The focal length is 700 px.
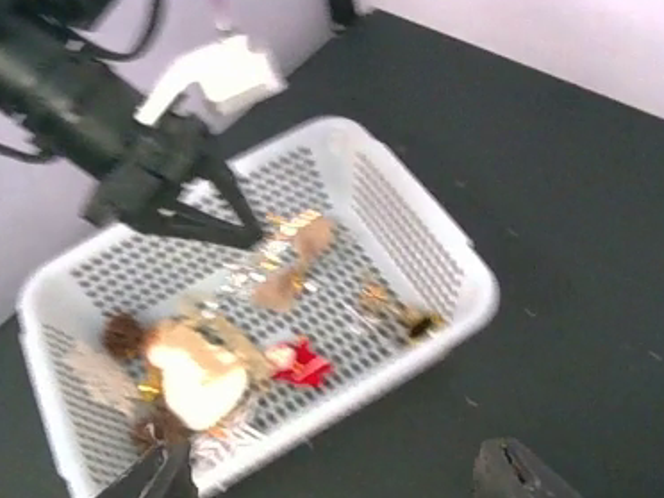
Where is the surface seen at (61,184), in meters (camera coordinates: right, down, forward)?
(-0.299, -0.071, 0.763)

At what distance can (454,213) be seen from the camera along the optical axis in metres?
0.706

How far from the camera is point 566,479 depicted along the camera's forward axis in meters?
0.542

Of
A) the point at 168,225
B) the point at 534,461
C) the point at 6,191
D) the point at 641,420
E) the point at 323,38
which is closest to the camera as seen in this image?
the point at 534,461

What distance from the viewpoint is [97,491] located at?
0.500 meters

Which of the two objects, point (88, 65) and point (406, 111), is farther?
point (406, 111)

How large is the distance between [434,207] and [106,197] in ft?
0.973

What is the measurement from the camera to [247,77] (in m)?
0.363

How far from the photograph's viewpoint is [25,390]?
683 millimetres

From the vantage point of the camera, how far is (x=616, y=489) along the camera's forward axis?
0.530 metres

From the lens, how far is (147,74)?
30.67 inches

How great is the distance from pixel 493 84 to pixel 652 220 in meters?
0.243

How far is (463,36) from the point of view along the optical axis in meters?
0.853

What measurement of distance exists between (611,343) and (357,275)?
0.231 meters

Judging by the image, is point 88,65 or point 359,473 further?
point 359,473

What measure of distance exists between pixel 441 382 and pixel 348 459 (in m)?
0.102

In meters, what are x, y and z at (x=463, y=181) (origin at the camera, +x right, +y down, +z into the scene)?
(0.135, -0.071, 0.727)

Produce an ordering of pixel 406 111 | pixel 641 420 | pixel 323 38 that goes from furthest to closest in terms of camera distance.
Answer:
1. pixel 323 38
2. pixel 406 111
3. pixel 641 420

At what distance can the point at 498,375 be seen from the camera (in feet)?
1.966

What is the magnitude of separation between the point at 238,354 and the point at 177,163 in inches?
11.52

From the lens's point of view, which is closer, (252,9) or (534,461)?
(534,461)

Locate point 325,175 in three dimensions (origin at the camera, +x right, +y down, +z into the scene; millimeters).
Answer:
(-7, -72, 685)

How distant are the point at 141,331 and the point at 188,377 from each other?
0.081m
